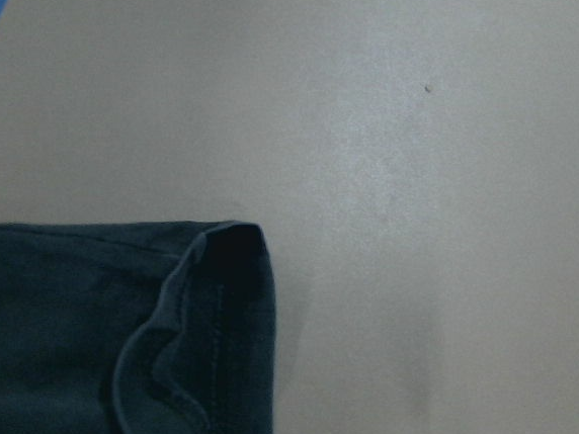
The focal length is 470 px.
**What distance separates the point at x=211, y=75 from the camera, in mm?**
Its depth is about 197mm.

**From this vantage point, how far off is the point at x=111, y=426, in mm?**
That's 142mm.

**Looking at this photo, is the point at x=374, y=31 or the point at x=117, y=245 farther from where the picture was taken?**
Probably the point at x=374, y=31.

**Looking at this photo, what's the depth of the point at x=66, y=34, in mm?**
About 191mm.

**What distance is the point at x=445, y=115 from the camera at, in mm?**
Somewhere near 211mm.

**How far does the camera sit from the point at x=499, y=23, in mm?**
Maybe 229mm.

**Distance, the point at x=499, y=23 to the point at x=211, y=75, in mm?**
About 145mm apart.

